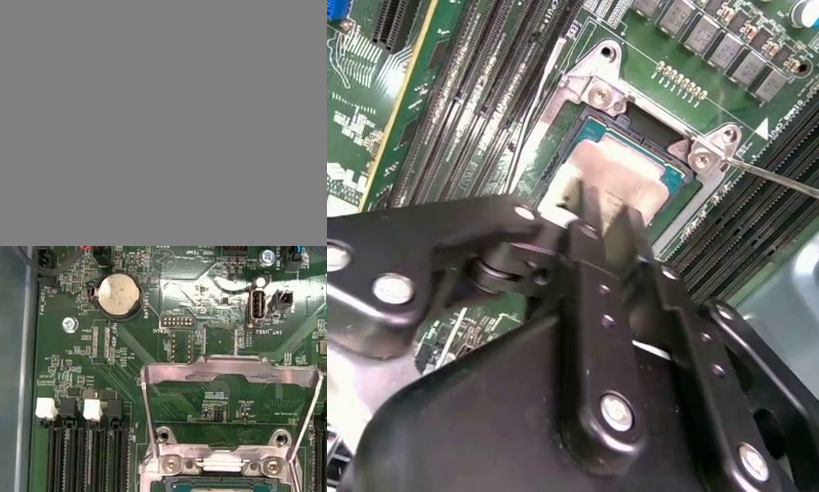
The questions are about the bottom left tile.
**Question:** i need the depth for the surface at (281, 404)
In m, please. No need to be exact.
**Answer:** 0.17 meters

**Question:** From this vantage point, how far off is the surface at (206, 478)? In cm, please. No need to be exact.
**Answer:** 17 centimeters

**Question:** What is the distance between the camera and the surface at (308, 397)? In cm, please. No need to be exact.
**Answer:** 17 centimeters

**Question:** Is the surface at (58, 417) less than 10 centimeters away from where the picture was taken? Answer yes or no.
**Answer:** no

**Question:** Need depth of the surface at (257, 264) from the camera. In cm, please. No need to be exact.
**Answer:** 18 centimeters

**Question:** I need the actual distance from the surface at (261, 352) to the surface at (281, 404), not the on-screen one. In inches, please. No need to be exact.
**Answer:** 1 inch

